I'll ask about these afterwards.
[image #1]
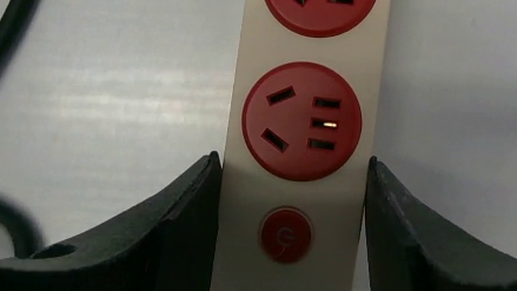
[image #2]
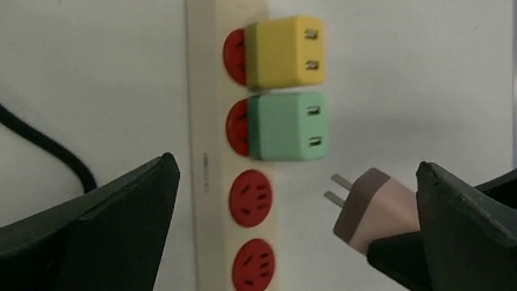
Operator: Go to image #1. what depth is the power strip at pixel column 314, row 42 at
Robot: 13.5 centimeters
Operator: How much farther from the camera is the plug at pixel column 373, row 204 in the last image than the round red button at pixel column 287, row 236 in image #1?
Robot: 10.3 centimeters
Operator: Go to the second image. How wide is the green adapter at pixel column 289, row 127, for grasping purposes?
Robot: 4.8 centimeters
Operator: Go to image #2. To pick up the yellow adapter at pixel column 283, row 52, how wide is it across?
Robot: 4.8 centimeters
